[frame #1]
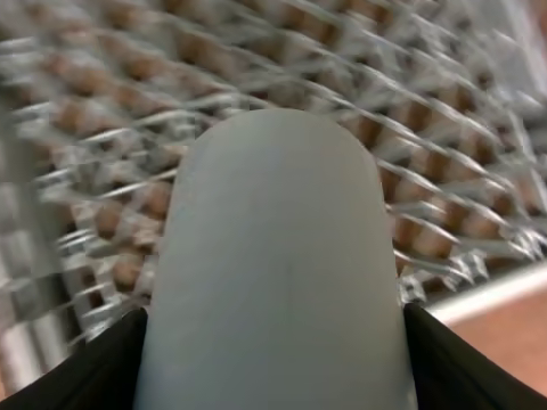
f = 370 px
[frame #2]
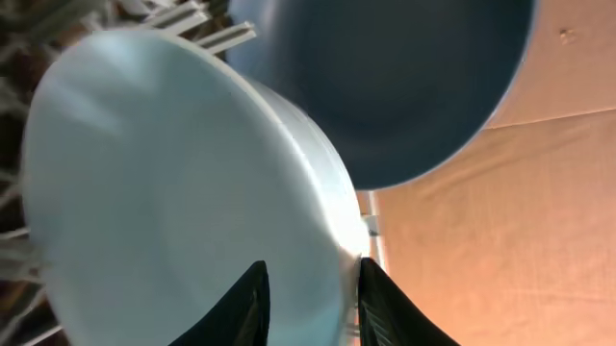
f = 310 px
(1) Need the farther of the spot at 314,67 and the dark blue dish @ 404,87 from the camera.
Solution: In this photo, of the spot at 314,67 and the dark blue dish @ 404,87, the more distant one is the spot at 314,67.
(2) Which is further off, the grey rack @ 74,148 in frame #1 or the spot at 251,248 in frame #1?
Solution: Between the grey rack @ 74,148 in frame #1 and the spot at 251,248 in frame #1, the object deeper in the scene is the grey rack @ 74,148 in frame #1.
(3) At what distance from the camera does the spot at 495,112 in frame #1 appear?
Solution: The z-distance from the camera to the spot at 495,112 in frame #1 is 37.8 centimeters.
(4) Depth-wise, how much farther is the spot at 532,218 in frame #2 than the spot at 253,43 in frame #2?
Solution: Relative to the camera, the spot at 532,218 in frame #2 is deeper than the spot at 253,43 in frame #2 by 24.3 centimeters.
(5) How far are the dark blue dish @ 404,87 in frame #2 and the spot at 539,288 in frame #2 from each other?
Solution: The direct distance between the dark blue dish @ 404,87 in frame #2 and the spot at 539,288 in frame #2 works out to 50.3 centimeters.
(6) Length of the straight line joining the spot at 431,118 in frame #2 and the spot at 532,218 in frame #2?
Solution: As the crow flies, the spot at 431,118 in frame #2 to the spot at 532,218 in frame #2 is 41.8 centimeters.
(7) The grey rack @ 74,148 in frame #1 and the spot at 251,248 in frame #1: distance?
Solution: The spot at 251,248 in frame #1 lies at a distance from the grey rack @ 74,148 in frame #1 of about 32.8 centimeters.
